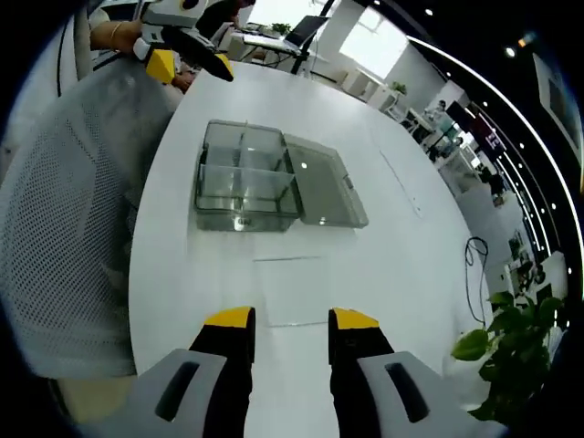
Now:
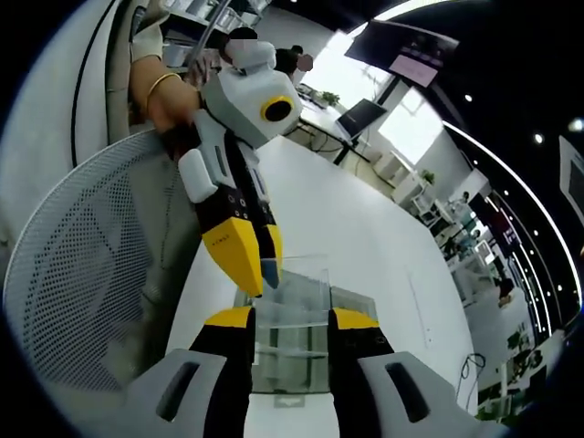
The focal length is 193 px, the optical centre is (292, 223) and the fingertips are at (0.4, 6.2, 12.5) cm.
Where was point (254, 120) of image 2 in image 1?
[177, 13]
